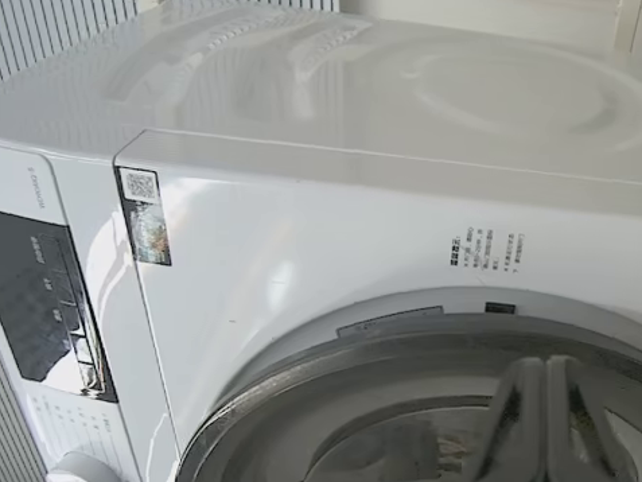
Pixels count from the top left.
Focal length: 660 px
nearest pick (the spot at pixel <240, 208>, the spot at pixel <291, 100>)	The spot at pixel <240, 208>.
camera depth of the spot at pixel <629, 15>	106.7 centimeters.
more distant: the spot at pixel <609, 248> or the spot at pixel <206, 299>	The spot at pixel <206, 299>.
the spot at pixel <533, 272> z distance from camera	40.8 centimeters.
Euclidean distance the spot at pixel <240, 208> to the spot at pixel <206, 299>	7.6 centimeters.
lens-to-spot at pixel <43, 296> distance	50.6 centimeters.
direct distance the spot at pixel <629, 15>–the spot at pixel <43, 296>	99.0 centimeters.
